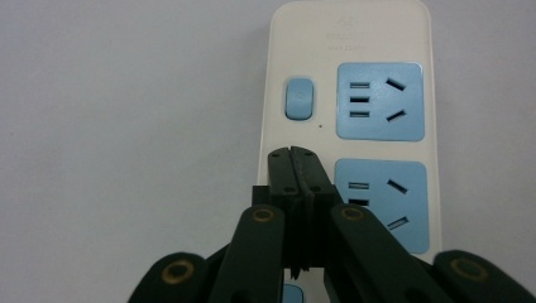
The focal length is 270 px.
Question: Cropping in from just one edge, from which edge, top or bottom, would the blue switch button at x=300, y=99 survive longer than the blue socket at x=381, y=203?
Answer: Bottom

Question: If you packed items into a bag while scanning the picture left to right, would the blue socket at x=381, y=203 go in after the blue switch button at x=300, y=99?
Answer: Yes

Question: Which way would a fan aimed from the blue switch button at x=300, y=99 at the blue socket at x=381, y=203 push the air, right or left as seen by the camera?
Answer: Right

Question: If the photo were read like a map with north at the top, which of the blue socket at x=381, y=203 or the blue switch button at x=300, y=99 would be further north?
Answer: The blue switch button

